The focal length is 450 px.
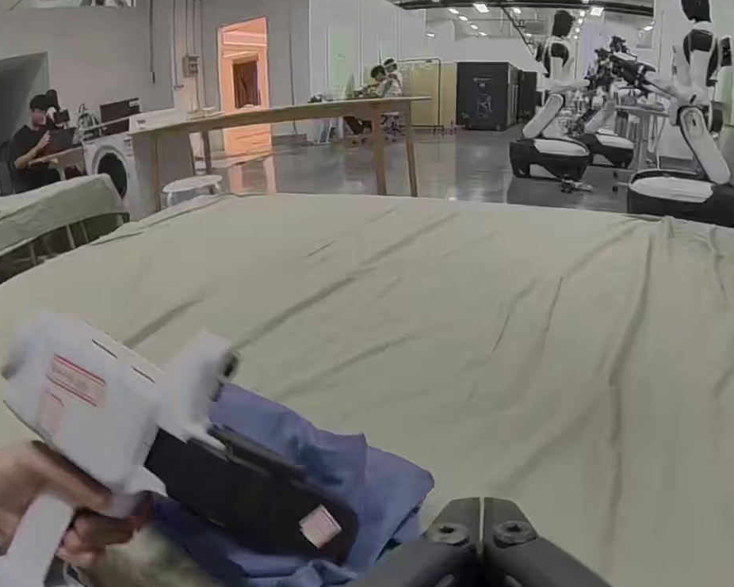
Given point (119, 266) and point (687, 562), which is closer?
point (687, 562)

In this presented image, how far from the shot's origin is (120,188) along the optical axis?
278.3 centimetres

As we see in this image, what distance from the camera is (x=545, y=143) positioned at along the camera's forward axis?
11.517 ft

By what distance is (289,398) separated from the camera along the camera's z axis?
0.46 metres

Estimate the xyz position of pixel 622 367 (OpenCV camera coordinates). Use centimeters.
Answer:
(28.0, 8.2, 43.6)

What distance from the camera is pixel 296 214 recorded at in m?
1.19

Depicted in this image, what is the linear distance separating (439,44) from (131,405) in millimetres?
8182

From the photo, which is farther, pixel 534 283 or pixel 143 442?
pixel 534 283

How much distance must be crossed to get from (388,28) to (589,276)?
26.298ft

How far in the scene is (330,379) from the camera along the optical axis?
1.588ft

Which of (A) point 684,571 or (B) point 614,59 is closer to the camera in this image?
(A) point 684,571

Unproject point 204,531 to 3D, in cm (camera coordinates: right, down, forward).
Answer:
(-10.9, 14.4, 24.9)

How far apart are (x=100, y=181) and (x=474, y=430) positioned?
92.63 inches

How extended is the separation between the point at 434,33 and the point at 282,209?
23.832ft

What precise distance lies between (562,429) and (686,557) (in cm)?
16.5

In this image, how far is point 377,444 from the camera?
0.39m

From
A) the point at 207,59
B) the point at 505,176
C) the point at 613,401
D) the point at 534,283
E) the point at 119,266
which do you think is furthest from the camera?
the point at 207,59

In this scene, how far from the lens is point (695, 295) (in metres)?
0.57

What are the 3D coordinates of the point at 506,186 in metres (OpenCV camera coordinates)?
(1.171, -0.935, 3.660)

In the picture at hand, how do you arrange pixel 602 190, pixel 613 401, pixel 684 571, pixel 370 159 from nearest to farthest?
pixel 684 571 < pixel 613 401 < pixel 602 190 < pixel 370 159

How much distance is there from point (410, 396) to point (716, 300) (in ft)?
1.69

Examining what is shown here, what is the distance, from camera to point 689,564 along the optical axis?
0.21 m

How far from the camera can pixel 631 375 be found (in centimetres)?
42.2
